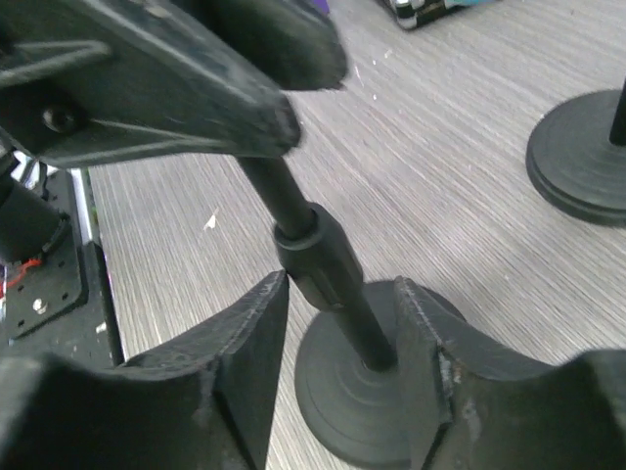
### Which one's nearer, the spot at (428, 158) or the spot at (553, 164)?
The spot at (553, 164) sits closer.

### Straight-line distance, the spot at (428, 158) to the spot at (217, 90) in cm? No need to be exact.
28 cm or so.

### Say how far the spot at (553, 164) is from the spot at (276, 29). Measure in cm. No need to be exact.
Just about 25 cm.

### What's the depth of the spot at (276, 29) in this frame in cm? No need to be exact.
It's 8 cm away.

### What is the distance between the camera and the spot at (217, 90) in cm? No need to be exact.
That's 7 cm.

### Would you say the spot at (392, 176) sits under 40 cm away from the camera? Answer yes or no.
yes

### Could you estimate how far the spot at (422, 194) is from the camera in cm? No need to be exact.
Somewhere near 31 cm.

